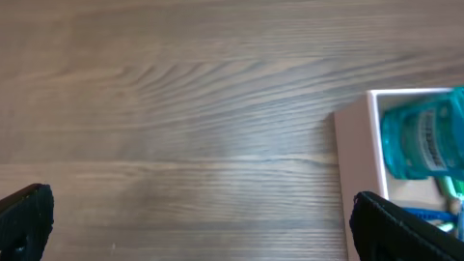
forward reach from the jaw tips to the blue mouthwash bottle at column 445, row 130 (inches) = 6
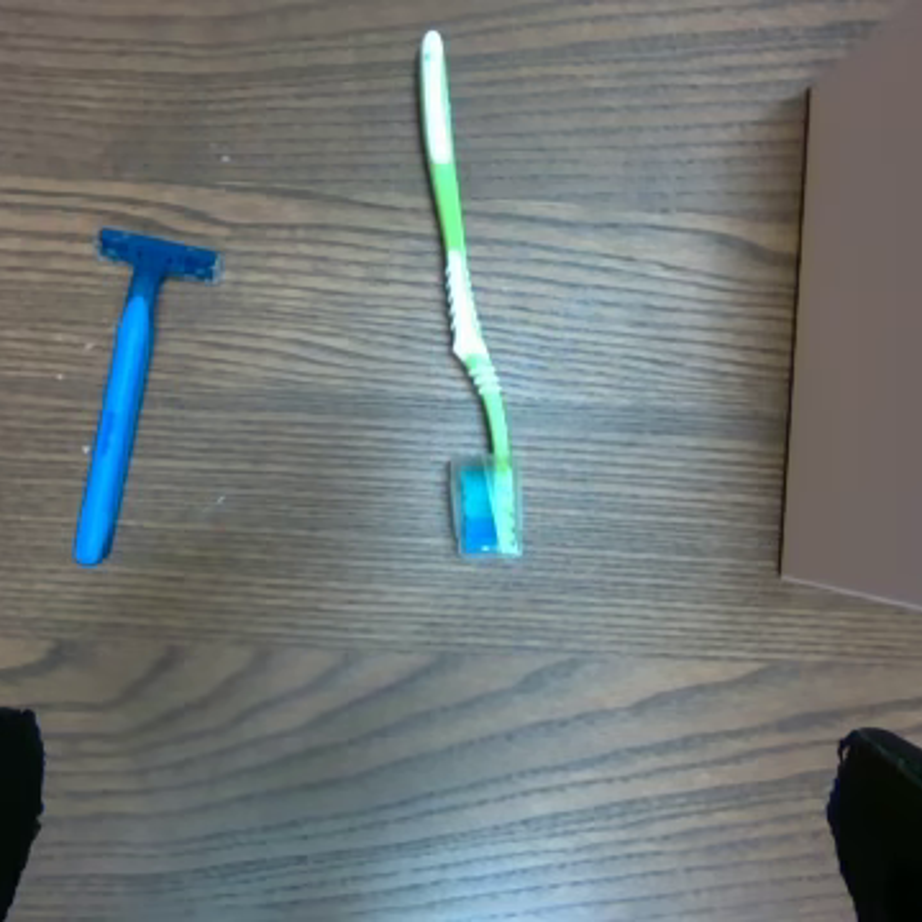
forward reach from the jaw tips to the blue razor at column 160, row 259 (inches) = 8
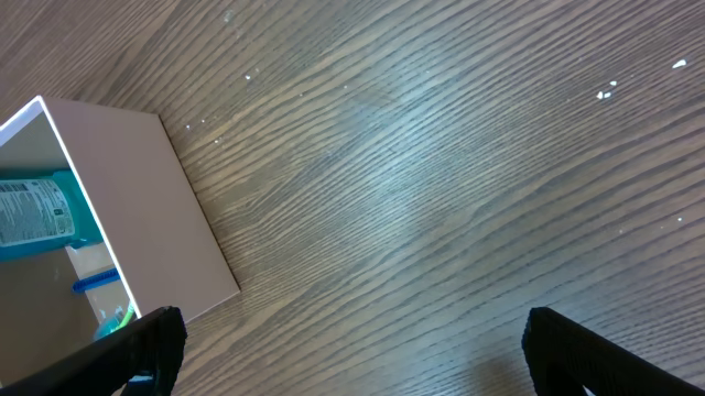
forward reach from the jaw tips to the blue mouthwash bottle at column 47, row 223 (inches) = 8
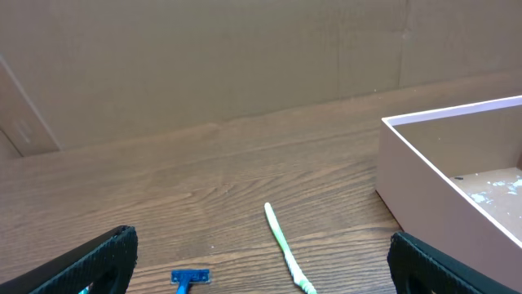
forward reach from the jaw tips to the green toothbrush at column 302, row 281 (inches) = 4
